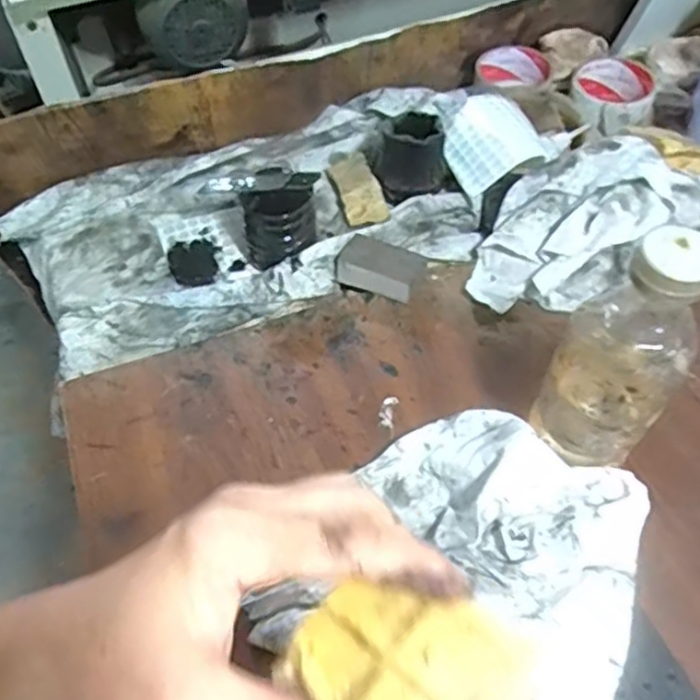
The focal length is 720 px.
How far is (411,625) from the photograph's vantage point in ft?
0.751

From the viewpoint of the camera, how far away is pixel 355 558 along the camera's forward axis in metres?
0.223

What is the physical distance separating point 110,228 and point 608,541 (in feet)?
1.652

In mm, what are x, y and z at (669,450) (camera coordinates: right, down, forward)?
(231, 73, 521)

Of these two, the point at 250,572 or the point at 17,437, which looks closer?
the point at 250,572

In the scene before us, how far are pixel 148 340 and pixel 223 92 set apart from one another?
24.6cm

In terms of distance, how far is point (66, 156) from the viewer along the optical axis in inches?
26.71

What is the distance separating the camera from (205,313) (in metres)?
0.617

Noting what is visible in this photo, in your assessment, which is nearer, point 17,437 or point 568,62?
point 568,62

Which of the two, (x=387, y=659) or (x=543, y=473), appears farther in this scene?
(x=543, y=473)

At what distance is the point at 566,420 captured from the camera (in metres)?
0.452

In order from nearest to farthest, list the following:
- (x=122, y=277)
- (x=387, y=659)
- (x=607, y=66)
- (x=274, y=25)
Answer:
(x=387, y=659), (x=122, y=277), (x=607, y=66), (x=274, y=25)

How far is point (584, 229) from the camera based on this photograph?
574 mm

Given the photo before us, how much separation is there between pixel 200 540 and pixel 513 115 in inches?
23.28

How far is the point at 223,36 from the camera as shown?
105.0cm

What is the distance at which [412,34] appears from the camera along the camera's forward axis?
0.698 meters

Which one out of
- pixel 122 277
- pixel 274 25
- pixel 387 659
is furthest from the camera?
pixel 274 25

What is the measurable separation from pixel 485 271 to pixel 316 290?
14.7 cm

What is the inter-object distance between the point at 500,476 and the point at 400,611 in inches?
9.71

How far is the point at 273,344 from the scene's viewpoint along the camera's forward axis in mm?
583

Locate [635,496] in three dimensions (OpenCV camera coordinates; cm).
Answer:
(18.0, 9.3, 45.4)

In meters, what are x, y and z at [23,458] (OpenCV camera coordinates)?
(-0.683, 0.226, 1.505)

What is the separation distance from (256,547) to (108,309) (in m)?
0.444
